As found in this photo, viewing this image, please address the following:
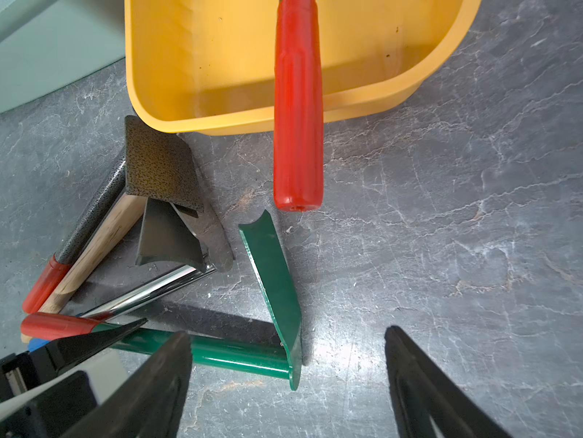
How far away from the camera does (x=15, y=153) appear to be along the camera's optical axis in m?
0.388

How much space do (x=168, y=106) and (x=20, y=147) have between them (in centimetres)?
36.6

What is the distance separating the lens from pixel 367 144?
0.682 feet

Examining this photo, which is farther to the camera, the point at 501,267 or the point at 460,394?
the point at 501,267

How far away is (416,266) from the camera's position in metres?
0.198

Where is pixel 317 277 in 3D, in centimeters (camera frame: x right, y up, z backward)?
(2.3, -4.9, -22.4)

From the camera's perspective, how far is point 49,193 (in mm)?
358

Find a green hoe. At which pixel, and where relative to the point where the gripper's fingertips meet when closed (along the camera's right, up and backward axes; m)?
[274, 280], offset (-0.013, 0.001, -0.107)

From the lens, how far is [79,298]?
0.337m

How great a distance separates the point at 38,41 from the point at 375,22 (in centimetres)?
33.3

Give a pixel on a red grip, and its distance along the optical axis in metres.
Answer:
(297, 113), 0.124 metres

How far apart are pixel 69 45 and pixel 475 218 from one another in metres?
0.419

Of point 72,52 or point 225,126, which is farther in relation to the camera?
point 72,52

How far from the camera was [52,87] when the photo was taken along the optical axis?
0.328 metres

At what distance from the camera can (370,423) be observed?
21.2 centimetres

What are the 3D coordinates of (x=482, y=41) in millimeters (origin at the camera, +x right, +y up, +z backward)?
(140, 121, -180)

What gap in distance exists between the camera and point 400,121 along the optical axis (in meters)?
0.199

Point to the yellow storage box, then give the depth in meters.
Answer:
[206, 57], 0.250 meters

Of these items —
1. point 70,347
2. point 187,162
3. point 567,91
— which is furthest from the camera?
point 187,162

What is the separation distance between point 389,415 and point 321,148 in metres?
0.210
